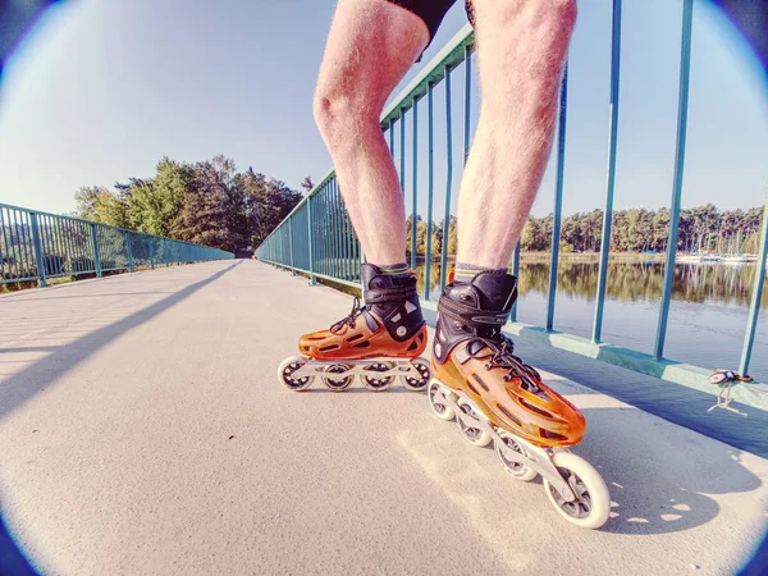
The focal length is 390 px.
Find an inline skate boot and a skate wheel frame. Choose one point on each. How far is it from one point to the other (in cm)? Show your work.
Inline skate boot: pixel (510, 398), depth: about 47.7 cm
Skate wheel frame: pixel (531, 461), depth: about 44.4 cm
Gap in the image plane: about 6.4 cm
Depth gap = 47.7 - 44.4 = 3.3 cm
Straight-line distance = sqrt(gap in the image plane^2 + depth gap^2) = sqrt(6.4^2 + 3.3^2) = 7.2 cm
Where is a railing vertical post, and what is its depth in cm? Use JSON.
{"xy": [557, 196], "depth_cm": 83.2}
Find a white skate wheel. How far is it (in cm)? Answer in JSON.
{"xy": [583, 489], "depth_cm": 41.1}
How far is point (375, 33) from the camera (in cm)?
73.5
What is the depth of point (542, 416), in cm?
44.2
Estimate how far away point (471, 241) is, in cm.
58.5
